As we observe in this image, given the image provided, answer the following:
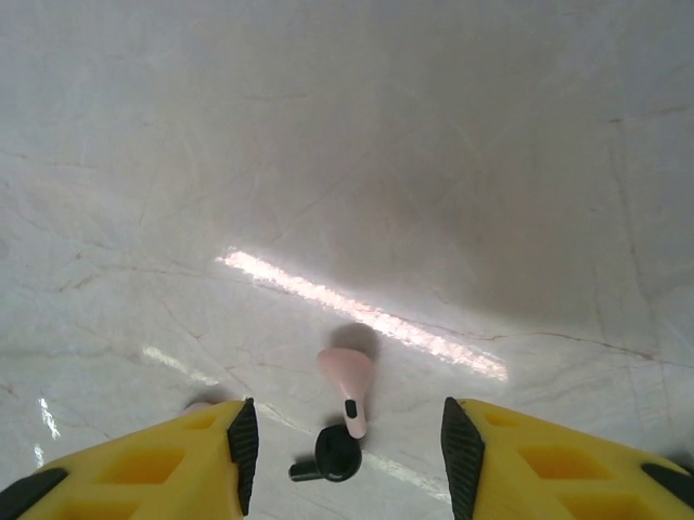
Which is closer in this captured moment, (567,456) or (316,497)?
(567,456)

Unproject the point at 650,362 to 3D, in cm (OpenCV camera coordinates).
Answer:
(7.6, 2.5, 10.5)

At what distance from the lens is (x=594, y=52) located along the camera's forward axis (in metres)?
0.09

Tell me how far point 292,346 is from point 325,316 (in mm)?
16

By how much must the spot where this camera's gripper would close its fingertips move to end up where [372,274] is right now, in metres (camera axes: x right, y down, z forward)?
(0.007, -0.031, 0.024)

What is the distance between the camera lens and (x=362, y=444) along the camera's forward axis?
140mm

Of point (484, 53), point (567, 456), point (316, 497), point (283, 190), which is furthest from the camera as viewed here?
point (316, 497)

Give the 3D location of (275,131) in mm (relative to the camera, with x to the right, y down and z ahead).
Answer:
(-17, -34, 110)

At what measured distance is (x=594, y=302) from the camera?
0.10 metres

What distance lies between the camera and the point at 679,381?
104 millimetres

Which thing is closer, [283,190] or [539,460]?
[539,460]

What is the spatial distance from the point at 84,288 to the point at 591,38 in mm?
164

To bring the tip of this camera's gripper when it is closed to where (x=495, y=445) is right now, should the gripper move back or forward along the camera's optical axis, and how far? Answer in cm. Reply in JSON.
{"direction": "back", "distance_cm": 2.5}

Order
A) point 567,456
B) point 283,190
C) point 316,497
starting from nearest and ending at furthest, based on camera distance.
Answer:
point 567,456, point 283,190, point 316,497

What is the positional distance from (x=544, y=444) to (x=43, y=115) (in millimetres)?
156

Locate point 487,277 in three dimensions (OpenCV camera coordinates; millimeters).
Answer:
(37, 4, 108)

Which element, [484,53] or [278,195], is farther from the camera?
[278,195]

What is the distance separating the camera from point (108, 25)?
11.2cm

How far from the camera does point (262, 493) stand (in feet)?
0.53

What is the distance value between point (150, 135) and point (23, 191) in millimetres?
57

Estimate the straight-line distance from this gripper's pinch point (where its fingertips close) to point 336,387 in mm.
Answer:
36

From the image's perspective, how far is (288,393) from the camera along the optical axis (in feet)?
0.46

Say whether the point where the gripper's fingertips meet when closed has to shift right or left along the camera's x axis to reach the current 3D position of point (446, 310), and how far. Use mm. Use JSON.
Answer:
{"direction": "right", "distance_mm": 27}

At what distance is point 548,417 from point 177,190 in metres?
0.12

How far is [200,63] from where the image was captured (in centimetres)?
10.9

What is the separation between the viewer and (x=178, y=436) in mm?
73

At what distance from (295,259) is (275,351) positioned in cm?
3.3
